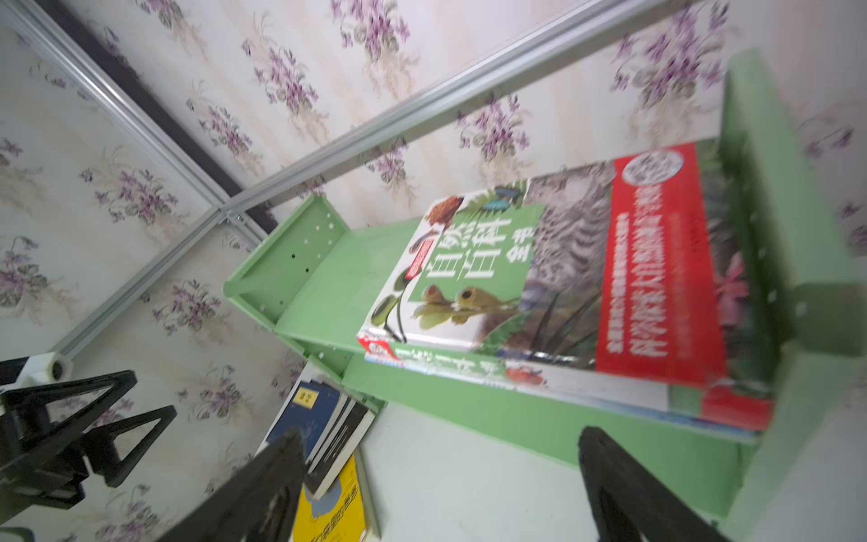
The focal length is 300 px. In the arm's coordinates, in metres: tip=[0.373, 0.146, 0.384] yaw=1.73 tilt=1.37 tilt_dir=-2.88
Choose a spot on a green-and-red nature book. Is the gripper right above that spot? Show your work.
Green-and-red nature book: at (562, 272)
Going straight down, the gripper lands at: (506, 504)
Error right in the picture ≈ 0.058 m
Error up in the picture ≈ 0.108 m
Picture right, in the arm's axes = (cos(yaw), sin(yaw)) = (cos(1.73), sin(1.73)) = (-0.159, 0.987)
Picture up, in the arm's axes = (-sin(yaw), cos(yaw)) = (-0.987, -0.159)
Move = error right × picture right + error up × picture up = 0.058 × (-0.159, 0.987) + 0.108 × (-0.987, -0.159) = (-0.116, 0.040) m
Target = tip + move = (0.373, 0.146) + (-0.116, 0.040) = (0.257, 0.186) m
Length of the move = √((-0.116)² + 0.040²) = 0.123 m
Lined up (within 0.02 m)? 0.123 ≥ 0.02, so no
